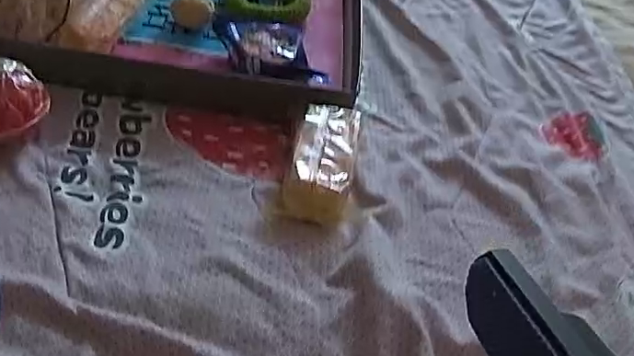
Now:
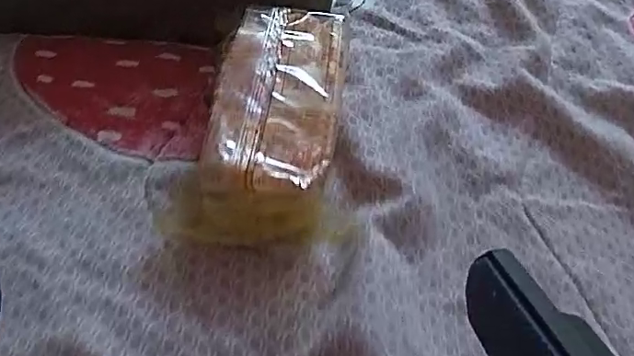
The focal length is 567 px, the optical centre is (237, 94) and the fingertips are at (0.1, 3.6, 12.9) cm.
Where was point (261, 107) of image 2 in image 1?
[318, 155]
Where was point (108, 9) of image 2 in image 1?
[222, 96]
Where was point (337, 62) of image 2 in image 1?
[356, 138]
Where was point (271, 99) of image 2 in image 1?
[323, 152]
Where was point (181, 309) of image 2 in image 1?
[275, 246]
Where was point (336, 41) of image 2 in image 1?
[356, 127]
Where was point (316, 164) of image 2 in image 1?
[344, 183]
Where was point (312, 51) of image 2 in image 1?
[344, 130]
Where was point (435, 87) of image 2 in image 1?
[407, 157]
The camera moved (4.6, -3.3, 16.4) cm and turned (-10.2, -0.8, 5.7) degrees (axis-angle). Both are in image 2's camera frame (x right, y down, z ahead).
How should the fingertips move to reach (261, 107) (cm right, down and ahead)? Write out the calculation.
Same point in image 1: (318, 155)
Lens distortion: small
Corrected for the turn = (318, 155) rotated by (10.2, 0.8, -5.7) degrees = (327, 45)
Parallax in x = 327 - 261 = 66 px
Pixels from centre = 327 - 237 = 90 px
Depth = (focal length · move right - pixels from centre · move ahead) / parallax = (567 · 4.6 - 90 · 16.4) / 66 = (2608.2 - 1476) / 66 = 1132.2 / 66 = 17.2 cm
Right of the camera = (x - centre x) · depth / focal length = (261 - 237) · 17.2 / 567 = 0.7 cm
Down from the camera = (y - centre y) · depth / focal length = (107 - 94) · 17.2 / 567 = 0.4 cm
Offset = (right, down, depth) - fingertips = (0.7, 0.4, 17.2) - (0.1, 3.6, 12.9) = (0.6, -3.2, 4.3) cm
Would closing now pinch that exact spot? no
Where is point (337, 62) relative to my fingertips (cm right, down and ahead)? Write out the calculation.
Same point in image 1: (356, 138)
Lens distortion: small
Corrected for the turn = (356, 138) rotated by (10.2, 0.8, -5.7) degrees = (364, 24)
Parallax in y = 24 - 62 = -38 px
Pixels from centre = 24 - 94 = -70 px
Depth = (focal length · move down - pixels from centre · move ahead) / parallax = (567 · (-3.3) - (-70) · 16.4) / (-38) = (-1871.1 - (-1148)) / (-38) = -723.1 / (-38) = 19.0 cm
Right of the camera = (x - centre x) · depth / focal length = (337 - 237) · 19.0 / 567 = 3.4 cm
Down from the camera = (y - centre y) · depth / focal length = (62 - 94) · 19.0 / 567 = -1.1 cm
Offset = (right, down, depth) - fingertips = (3.4, -1.1, 19.0) - (0.1, 3.6, 12.9) = (3.3, -4.7, 6.1) cm
Would closing now pinch that exact spot? no
